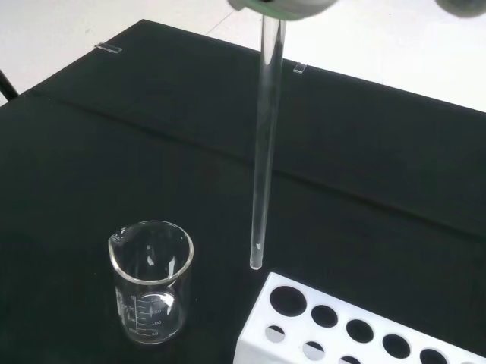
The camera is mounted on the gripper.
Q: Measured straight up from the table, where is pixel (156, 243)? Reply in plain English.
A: It's 7.8 centimetres up.
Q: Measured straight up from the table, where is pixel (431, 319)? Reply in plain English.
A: Its height is 0.0 centimetres.
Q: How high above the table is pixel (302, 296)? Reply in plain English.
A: It's 8.3 centimetres up.
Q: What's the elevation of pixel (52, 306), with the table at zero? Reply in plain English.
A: Its height is 0.0 centimetres.
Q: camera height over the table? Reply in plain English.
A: It's 40.1 centimetres up.
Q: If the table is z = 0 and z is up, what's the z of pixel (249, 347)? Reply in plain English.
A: Its height is 8.2 centimetres.
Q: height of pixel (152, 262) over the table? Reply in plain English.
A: It's 5.8 centimetres up.
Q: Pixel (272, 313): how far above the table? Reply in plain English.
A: Its height is 8.5 centimetres.
